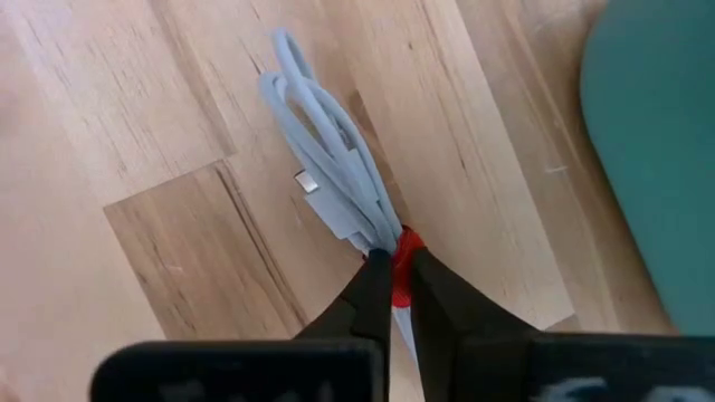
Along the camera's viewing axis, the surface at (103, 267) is 10.7 centimeters out.
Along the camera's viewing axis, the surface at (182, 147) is 10.9 centimeters out.
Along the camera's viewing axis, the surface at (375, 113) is 11.5 centimeters out.
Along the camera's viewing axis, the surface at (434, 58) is 11.6 centimeters out.
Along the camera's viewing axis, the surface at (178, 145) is 10.9 centimeters out.
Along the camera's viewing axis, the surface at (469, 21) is 11.7 centimeters out.
